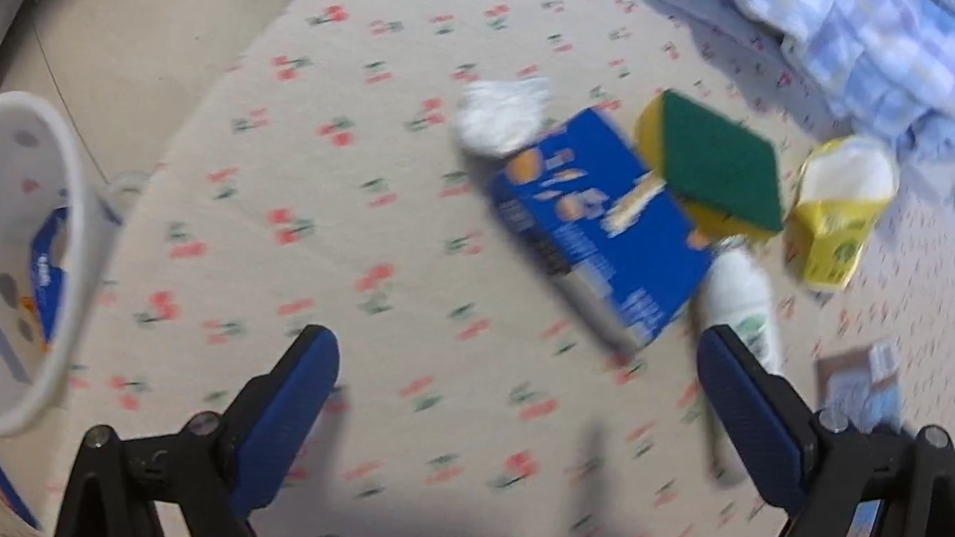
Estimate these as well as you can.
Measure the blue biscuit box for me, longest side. I'd guess 3.5 inches.
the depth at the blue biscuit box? Looks like 6.6 inches.
